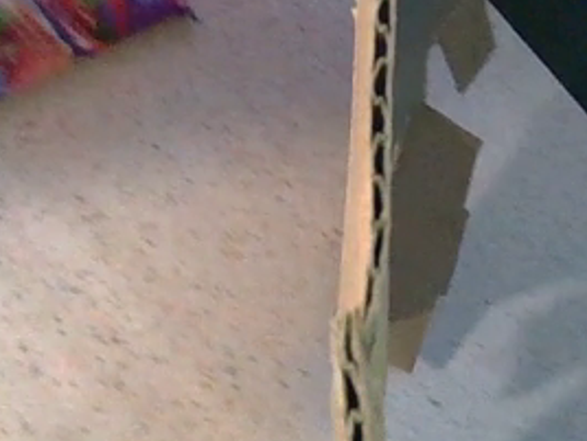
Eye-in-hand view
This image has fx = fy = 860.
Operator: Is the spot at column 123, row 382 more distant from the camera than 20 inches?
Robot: No
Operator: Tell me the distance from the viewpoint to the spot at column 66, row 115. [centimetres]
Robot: 43.3 centimetres
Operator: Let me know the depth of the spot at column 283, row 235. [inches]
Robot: 18.3 inches
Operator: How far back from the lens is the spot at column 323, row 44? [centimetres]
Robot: 53.3 centimetres
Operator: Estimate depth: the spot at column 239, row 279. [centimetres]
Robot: 44.2 centimetres
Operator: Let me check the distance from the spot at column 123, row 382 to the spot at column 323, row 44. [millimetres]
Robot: 248 millimetres
